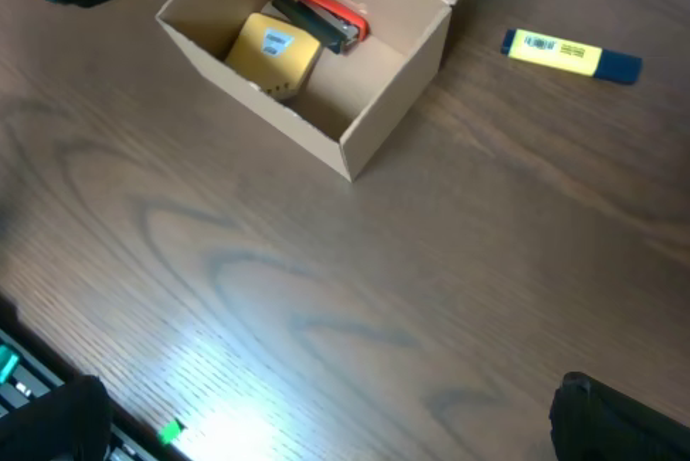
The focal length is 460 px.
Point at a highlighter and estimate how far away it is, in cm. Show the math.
Position in the image: (541, 48)
Edge pixels: (505, 40), (640, 73)
Span in pixels = √((640 - 505)² + (73 - 40)²) = 139 px
Real span ≈ 11.6 cm
Distance from the camera = focal length × real span / span in pixels = 460 × 11.6 / 139 = 38.4 cm
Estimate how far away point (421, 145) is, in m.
0.425
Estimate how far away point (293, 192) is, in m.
0.436
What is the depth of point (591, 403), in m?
0.081
